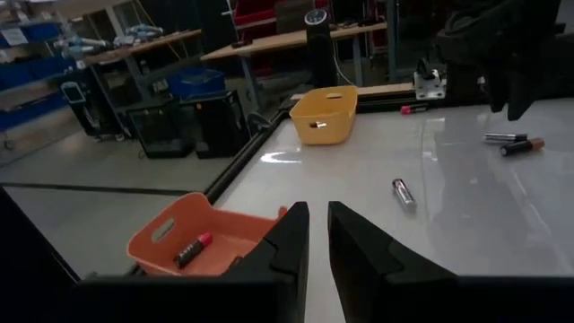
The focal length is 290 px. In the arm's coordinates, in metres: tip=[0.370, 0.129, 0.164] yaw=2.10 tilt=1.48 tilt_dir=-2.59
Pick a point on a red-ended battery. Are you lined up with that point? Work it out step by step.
Red-ended battery: pixel (193, 249)
Where the gripper would land, going straight down: below the image
Error right in the image ≈ -0.146 m
Error up in the image ≈ 0.162 m
Image right, in the arm's axes = (cos(yaw), sin(yaw)) = (cos(2.10), sin(2.10)) = (-0.505, 0.863)
Image up, in the arm's axes = (-sin(yaw), cos(yaw)) = (-0.863, -0.505)
Move = error right * image right + error up * image up = -0.146 * (-0.505, 0.863) + 0.162 * (-0.863, -0.505) = (-0.066, -0.208) m
Target = tip + move = (0.370, 0.129) + (-0.066, -0.208) = (0.304, -0.079) m
Length of the move = sqrt((-0.066)^2 + (-0.208)^2) = 0.218 m
Lined up (within 0.02 m)? 0.218 >= 0.02, so no
